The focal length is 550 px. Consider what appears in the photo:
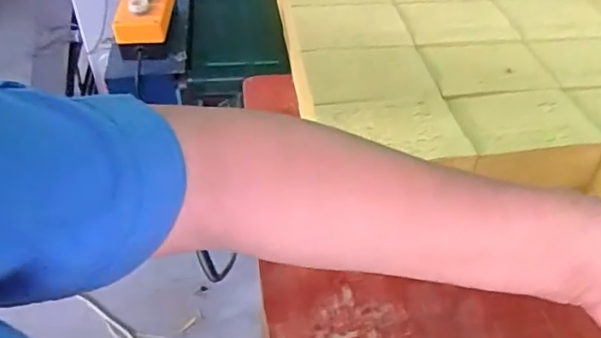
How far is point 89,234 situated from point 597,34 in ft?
2.505

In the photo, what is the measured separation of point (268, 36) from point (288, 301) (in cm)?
53.1

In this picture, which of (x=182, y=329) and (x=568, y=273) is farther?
(x=182, y=329)

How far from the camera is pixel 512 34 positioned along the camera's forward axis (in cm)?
76.5

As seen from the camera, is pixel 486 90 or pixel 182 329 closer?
pixel 486 90

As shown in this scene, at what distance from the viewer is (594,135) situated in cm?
61.1

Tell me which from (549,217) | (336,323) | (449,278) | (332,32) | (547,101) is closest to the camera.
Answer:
(549,217)

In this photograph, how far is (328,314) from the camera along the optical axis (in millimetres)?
575

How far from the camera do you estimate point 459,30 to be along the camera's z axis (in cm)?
77.5

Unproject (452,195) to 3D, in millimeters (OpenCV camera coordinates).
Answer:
(78, 14, 277)

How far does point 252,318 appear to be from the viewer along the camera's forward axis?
1.477 metres

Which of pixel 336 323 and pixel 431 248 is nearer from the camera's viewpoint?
pixel 431 248

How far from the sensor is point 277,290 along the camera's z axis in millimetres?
593

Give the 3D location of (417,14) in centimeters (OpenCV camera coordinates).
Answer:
(17.9, -23.6, 81.0)

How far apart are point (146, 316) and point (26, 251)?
1.339m

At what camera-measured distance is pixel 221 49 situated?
0.975 m

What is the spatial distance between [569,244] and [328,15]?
0.599 m

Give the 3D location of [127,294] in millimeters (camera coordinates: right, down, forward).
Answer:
(-471, 341, 1550)

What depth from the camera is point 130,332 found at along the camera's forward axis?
1476 millimetres

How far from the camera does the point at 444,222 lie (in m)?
0.275

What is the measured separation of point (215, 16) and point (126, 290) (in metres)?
0.882

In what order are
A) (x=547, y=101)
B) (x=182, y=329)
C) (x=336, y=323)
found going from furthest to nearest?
1. (x=182, y=329)
2. (x=547, y=101)
3. (x=336, y=323)

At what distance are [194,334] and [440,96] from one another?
1.061m
